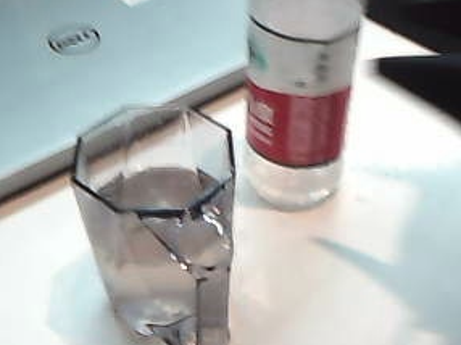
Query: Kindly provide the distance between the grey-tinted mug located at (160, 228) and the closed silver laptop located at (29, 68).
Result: Around 26.8cm.
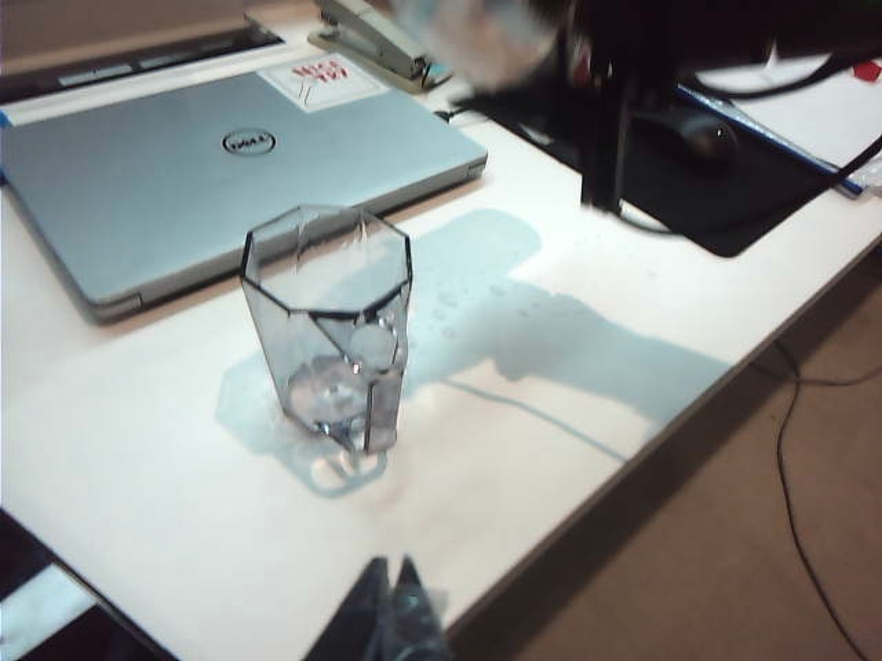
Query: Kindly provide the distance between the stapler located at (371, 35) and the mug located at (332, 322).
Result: Around 47.3cm.
